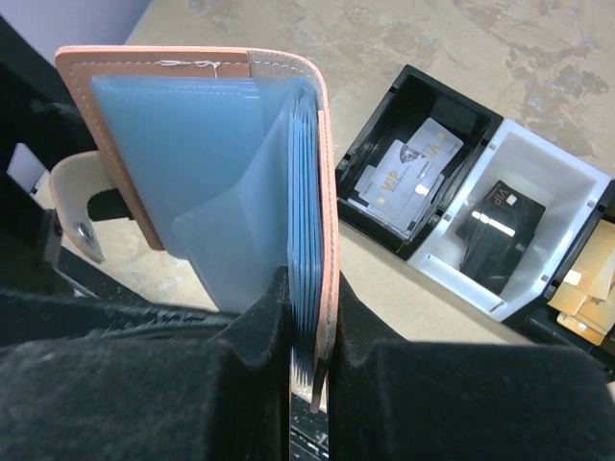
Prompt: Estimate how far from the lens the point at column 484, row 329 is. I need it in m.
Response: 0.445 metres.

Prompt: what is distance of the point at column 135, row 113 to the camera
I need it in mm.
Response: 124 millimetres.

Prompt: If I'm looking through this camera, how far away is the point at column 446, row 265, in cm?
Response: 41.5 centimetres.

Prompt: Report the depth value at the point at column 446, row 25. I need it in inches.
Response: 19.4 inches.

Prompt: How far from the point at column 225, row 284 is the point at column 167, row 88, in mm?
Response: 102 millimetres.

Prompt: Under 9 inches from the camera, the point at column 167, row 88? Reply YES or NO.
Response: YES.

